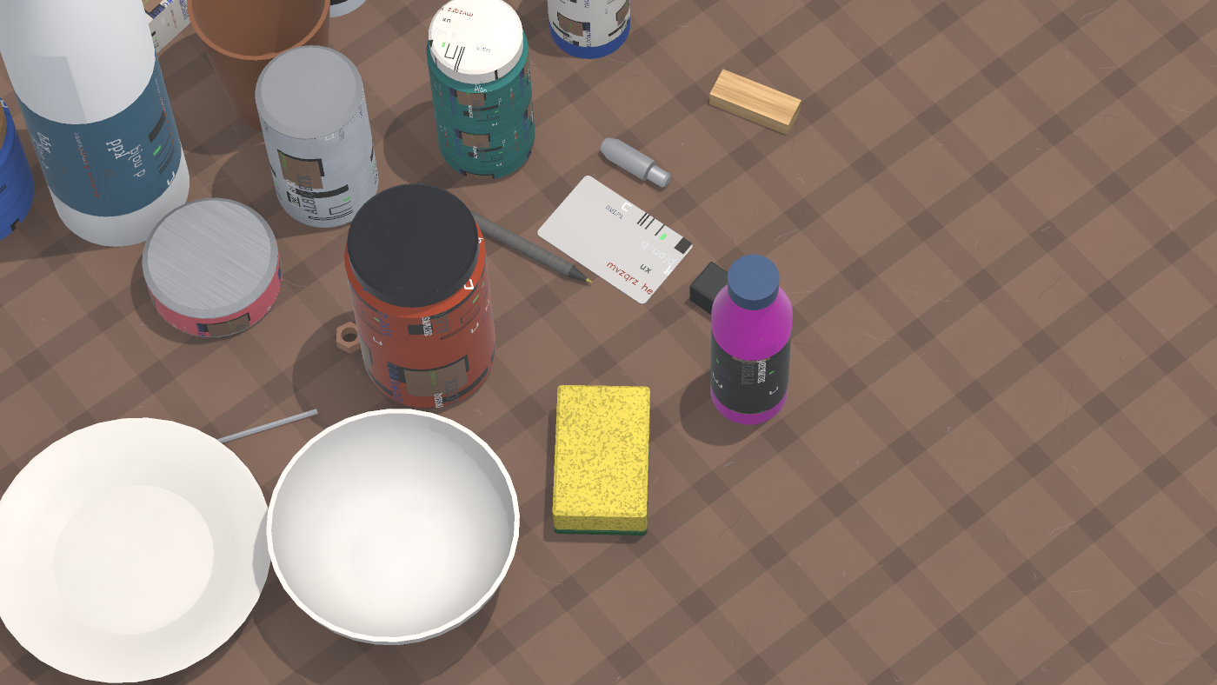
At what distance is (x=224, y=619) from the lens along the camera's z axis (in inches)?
78.07

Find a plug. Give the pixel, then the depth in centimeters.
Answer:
(634, 162), 211.9 centimeters

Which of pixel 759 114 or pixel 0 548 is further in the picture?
pixel 759 114

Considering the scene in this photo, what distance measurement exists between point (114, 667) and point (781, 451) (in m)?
0.425

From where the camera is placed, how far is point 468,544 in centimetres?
201.2

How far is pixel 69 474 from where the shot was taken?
203.2 centimetres

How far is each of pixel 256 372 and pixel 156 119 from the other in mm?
172

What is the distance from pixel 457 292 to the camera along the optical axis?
1.945 m

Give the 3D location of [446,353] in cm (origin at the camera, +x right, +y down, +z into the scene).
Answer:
(-9.7, 0.7, 199.2)

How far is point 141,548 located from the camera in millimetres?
2018

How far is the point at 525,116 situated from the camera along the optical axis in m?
2.086

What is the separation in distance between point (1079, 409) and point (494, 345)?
0.364 m

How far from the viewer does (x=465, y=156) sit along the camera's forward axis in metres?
2.103

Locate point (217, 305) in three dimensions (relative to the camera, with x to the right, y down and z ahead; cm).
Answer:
(-24.2, -2.3, 205.6)

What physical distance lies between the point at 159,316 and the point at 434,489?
0.217 m

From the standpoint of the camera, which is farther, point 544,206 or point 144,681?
point 544,206

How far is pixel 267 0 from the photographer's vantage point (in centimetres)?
212.8
